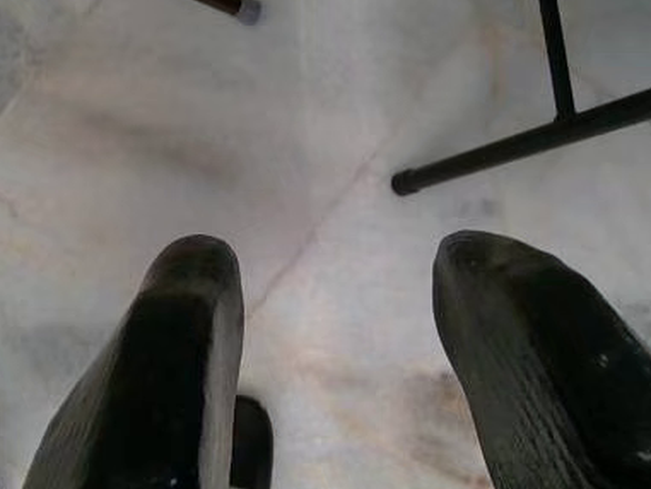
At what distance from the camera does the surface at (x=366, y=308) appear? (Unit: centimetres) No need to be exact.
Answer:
68
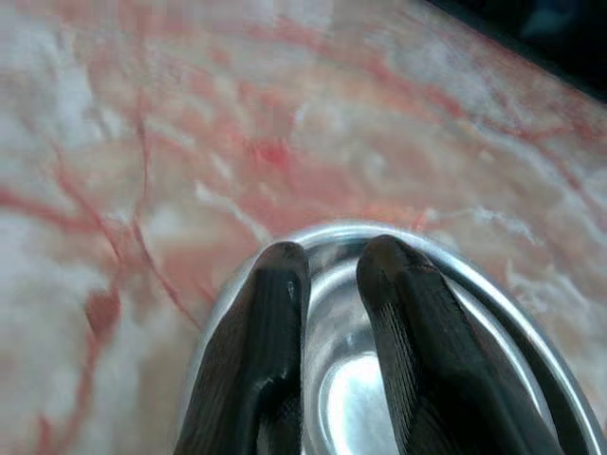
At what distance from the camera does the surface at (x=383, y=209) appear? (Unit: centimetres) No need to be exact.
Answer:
27
